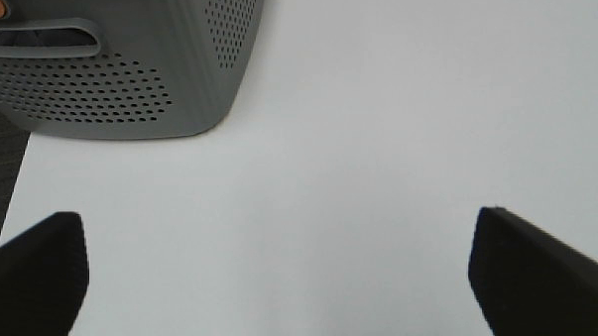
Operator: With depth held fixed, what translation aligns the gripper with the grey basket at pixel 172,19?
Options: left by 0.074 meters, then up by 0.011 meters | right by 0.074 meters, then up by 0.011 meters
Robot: left by 0.074 meters, then up by 0.011 meters
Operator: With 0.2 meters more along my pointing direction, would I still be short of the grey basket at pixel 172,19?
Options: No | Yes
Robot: Yes
